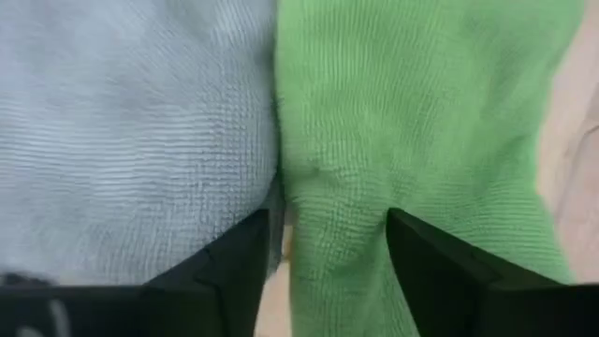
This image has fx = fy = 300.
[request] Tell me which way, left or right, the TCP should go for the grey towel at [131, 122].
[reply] left
